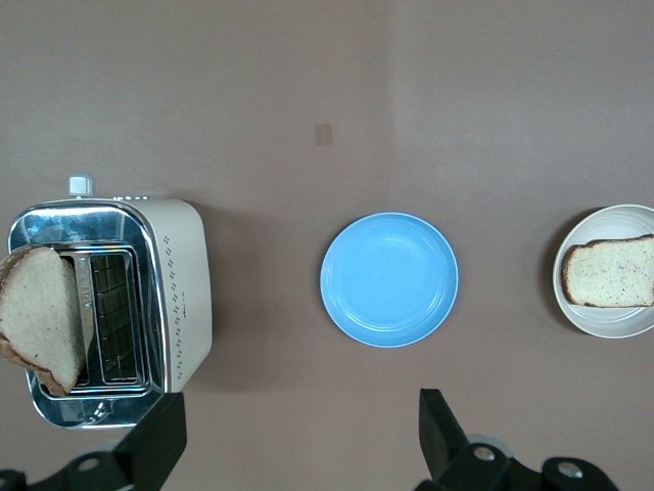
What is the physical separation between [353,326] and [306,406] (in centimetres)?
15.3

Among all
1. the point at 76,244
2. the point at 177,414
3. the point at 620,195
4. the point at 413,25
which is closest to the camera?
the point at 177,414

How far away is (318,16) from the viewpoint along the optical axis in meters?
0.54

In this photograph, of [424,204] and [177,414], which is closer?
[177,414]

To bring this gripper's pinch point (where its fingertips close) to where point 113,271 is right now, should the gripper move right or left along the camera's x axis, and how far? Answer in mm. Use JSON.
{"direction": "left", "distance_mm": 219}

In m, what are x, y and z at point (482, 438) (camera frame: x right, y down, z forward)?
(0.244, 0.301, 0.628)

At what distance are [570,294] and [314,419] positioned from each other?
432 mm

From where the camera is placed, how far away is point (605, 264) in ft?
1.88

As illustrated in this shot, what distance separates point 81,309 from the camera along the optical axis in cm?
40.9

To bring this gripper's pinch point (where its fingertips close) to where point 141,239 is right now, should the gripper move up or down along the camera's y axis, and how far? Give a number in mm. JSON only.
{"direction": "up", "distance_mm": 72}

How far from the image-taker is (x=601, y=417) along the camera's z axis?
0.62 m

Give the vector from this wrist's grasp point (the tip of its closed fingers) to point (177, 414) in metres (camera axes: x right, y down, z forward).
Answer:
(-0.045, -0.002, -0.021)

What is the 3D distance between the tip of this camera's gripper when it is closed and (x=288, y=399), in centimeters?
48.6

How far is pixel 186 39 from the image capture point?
539 mm

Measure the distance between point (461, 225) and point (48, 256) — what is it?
0.51 meters

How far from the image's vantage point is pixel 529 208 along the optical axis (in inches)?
22.68

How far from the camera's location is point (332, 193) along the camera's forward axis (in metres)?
0.57

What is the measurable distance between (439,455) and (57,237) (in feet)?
1.38

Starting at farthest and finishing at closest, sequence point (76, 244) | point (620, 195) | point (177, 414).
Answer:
point (620, 195) > point (76, 244) > point (177, 414)

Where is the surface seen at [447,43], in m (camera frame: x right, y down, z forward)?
(0.161, -0.285, 0.543)

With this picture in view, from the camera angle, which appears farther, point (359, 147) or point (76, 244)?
point (359, 147)

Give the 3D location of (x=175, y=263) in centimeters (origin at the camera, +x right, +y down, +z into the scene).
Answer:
(-17.5, 1.5, 44.7)

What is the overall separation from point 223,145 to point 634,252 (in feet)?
2.01

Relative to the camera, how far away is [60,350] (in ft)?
1.30

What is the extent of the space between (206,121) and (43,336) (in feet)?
1.09

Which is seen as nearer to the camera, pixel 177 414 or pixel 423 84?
pixel 177 414

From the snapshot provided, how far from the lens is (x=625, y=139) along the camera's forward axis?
1.847 ft
